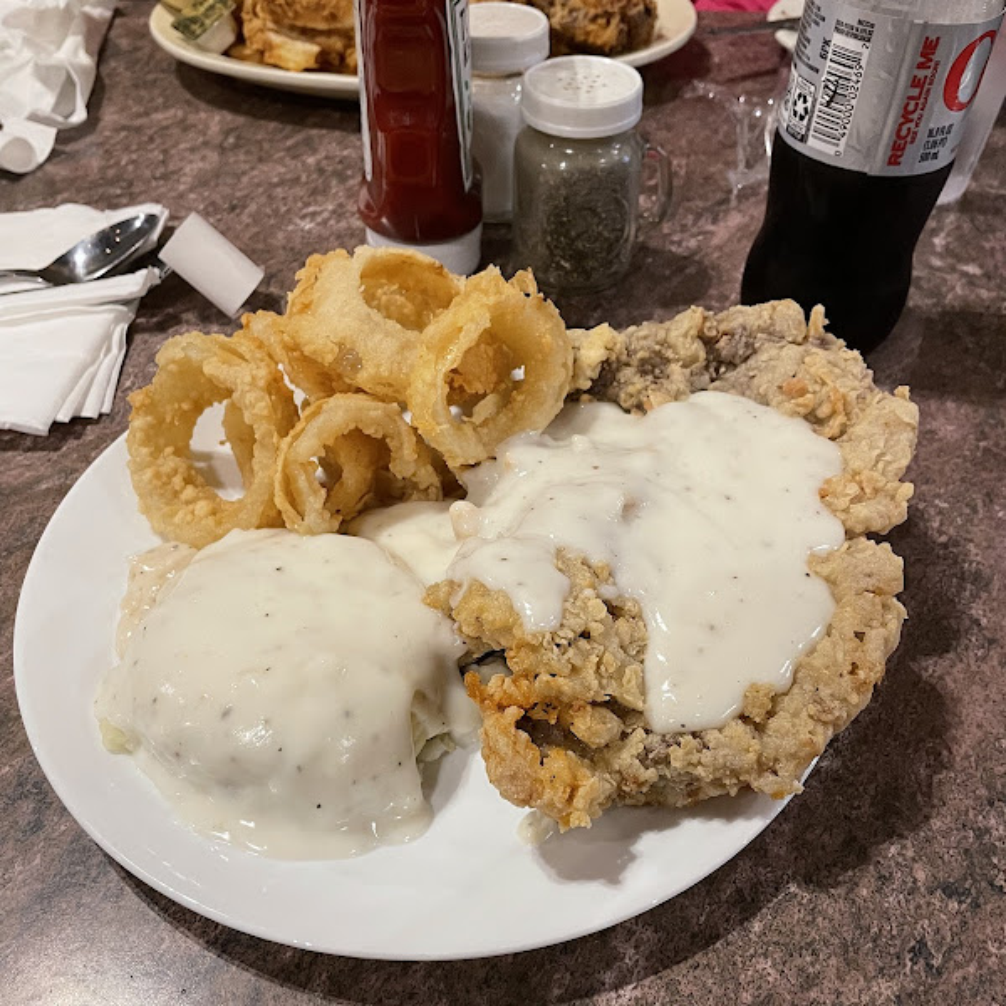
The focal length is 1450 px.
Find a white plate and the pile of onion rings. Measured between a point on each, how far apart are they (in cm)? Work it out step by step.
White plate: at (356, 894), depth ≈ 38.9 cm
Pile of onion rings: at (349, 396), depth ≈ 45.8 cm
Offset across the image ≈ 13.9 cm
Depth offset = 45.8 - 38.9 = 6.9 cm
Total distance = sqrt(offset across the image^2 + depth offset^2) = sqrt(13.9^2 + 6.9^2) = 15.5 cm
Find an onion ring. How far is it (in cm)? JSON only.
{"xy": [176, 423], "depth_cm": 49.0}
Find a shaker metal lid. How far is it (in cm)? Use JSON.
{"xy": [582, 96], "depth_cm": 55.1}
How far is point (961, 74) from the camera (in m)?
0.475
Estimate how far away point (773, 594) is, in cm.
41.7
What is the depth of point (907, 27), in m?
0.466
